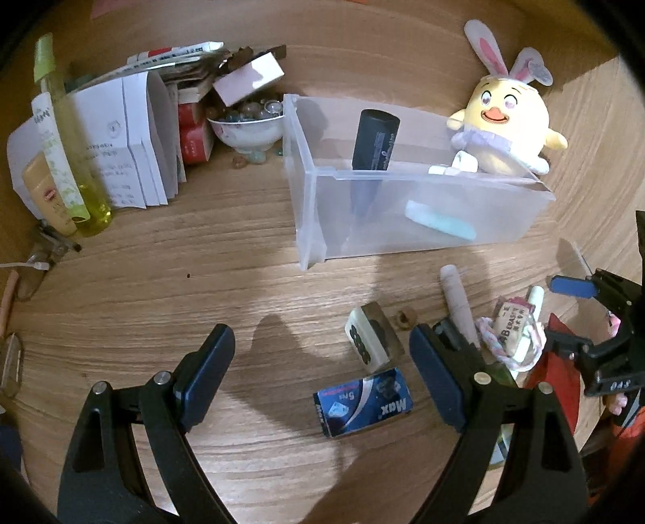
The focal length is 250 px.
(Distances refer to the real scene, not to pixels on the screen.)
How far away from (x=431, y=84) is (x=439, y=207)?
1.022 ft

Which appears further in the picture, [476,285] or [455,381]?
[476,285]

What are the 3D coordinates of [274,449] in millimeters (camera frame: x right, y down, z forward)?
(-24, 96, 98)

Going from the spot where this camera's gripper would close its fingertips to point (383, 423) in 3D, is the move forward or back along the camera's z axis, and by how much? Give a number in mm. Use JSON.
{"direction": "back", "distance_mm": 20}

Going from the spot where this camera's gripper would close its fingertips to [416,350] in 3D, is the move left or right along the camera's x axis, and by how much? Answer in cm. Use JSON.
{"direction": "right", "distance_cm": 4.2}

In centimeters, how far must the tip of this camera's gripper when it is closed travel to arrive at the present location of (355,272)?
5.7

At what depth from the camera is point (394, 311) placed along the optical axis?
0.518 ft

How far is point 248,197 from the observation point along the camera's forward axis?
219 mm

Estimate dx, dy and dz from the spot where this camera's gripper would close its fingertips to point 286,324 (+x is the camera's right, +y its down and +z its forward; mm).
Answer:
(-21, 4, 15)

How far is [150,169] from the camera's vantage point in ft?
0.55

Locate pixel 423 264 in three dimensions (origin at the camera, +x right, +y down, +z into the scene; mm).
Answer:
(82, 3, 187)

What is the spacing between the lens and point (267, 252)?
7.06 inches

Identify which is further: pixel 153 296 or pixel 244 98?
pixel 244 98

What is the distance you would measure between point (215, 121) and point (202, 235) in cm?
13.1

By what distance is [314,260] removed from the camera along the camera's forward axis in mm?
173

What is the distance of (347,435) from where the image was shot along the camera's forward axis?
106mm

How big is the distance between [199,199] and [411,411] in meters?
0.24

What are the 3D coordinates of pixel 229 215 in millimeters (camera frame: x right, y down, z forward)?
(-80, -39, 201)

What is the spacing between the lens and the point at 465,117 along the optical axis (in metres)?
0.32

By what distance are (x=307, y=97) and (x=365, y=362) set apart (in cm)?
24.2

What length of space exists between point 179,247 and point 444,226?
0.682 ft

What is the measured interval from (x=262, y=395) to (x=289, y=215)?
0.14m

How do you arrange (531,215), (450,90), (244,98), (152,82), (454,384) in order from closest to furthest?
(454,384) → (152,82) → (531,215) → (244,98) → (450,90)

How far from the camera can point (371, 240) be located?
0.555 ft

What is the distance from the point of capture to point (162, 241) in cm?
17.6

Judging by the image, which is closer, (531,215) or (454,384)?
(454,384)

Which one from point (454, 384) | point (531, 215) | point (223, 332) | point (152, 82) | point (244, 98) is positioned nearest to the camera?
point (454, 384)
